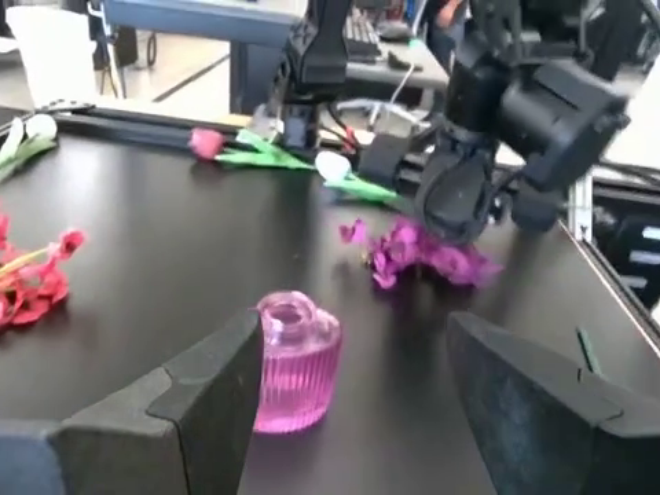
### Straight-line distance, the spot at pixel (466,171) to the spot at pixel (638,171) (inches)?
Approx. 20.1 in.

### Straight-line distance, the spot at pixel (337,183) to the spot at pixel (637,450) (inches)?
Approx. 20.6 in.

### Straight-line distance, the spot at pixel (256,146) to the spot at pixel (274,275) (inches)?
Approx. 10.7 in.

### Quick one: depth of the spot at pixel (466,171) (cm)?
Approx. 36.0 cm.

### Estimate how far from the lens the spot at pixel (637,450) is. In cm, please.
Approx. 5.3 cm.

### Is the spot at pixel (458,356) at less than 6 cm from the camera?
No.

